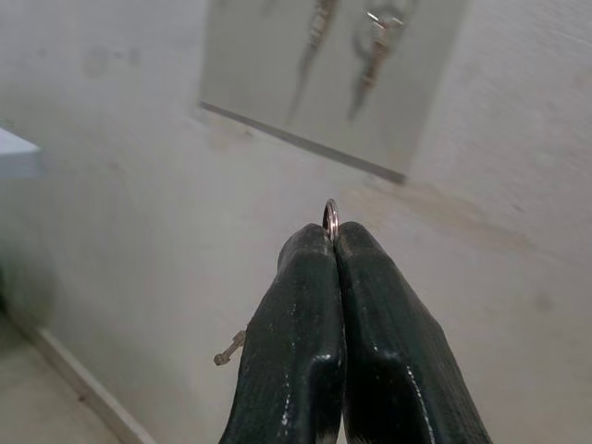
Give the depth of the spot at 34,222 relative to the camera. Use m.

Around 0.895 m.

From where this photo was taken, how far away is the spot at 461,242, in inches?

Approximately 13.8 in.

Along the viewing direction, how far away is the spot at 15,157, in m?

It's about 0.550 m away.

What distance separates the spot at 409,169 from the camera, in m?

I'd estimate 0.359 m.

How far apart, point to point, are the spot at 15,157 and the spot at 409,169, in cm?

approx 55.1 cm

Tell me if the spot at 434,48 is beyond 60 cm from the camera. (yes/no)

no

